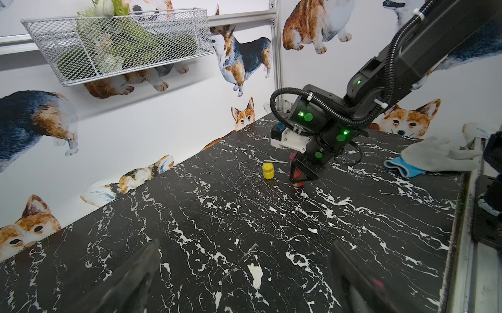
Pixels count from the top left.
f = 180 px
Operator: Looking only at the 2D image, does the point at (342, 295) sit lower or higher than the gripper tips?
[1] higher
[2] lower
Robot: [2]
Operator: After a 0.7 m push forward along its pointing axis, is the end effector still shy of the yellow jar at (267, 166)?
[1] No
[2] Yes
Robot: [1]
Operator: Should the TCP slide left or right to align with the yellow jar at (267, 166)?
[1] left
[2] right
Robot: [2]
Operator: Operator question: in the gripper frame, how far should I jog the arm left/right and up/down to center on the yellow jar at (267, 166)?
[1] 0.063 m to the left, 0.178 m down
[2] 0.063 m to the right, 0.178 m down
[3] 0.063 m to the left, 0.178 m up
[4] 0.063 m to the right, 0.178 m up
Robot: [2]
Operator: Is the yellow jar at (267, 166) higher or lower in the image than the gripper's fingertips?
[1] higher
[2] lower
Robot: [1]
